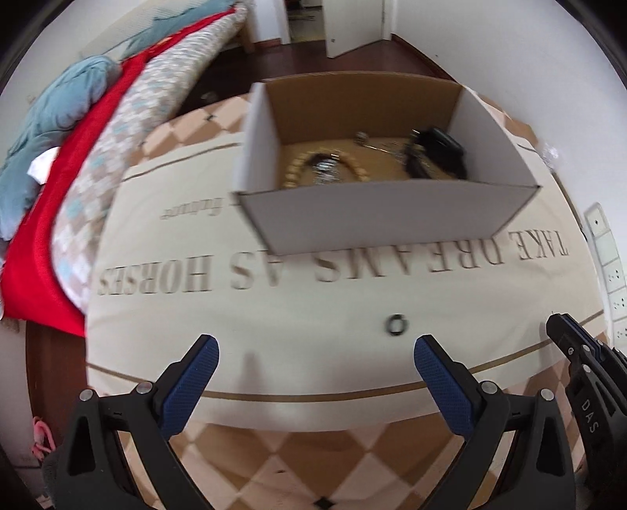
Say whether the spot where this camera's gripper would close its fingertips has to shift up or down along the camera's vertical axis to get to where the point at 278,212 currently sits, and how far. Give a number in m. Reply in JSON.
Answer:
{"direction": "up", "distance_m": 0.061}

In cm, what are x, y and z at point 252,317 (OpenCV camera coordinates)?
(-4.2, 3.4, 15.3)

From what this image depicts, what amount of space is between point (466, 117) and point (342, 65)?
1.456m

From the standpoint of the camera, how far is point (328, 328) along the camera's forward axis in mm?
147

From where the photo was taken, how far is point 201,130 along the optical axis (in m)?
0.237

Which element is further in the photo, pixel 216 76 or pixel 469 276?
pixel 216 76

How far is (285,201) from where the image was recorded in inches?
4.28

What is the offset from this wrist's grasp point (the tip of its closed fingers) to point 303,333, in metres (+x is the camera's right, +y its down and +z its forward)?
(-0.007, 0.007, 0.017)

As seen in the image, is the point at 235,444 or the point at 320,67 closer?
the point at 235,444

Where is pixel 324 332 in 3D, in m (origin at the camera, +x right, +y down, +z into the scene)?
(0.006, 0.041, 0.146)

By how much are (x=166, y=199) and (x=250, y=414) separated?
207mm

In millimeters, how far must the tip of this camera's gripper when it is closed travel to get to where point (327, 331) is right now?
19

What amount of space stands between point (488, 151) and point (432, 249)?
9.5 cm

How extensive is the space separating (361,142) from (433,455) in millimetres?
257

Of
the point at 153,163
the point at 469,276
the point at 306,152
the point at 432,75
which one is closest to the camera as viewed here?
the point at 469,276

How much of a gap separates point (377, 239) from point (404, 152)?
0.342ft

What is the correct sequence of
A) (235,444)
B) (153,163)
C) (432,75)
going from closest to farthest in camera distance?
(235,444) → (153,163) → (432,75)

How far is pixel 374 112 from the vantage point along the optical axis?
0.578 feet

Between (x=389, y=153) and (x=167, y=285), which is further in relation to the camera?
(x=389, y=153)

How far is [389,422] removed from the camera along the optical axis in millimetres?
122

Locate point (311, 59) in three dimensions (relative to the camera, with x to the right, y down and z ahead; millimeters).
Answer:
(-24, -1374, 1162)

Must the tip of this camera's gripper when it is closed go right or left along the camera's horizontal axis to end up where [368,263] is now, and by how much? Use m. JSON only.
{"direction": "right", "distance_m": 0.037}

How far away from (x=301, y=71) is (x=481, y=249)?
1494 millimetres

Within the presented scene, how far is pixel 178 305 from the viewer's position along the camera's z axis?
160 mm

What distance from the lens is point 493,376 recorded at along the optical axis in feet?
0.401

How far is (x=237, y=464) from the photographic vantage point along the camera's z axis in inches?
4.56

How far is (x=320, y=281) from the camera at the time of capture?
159mm
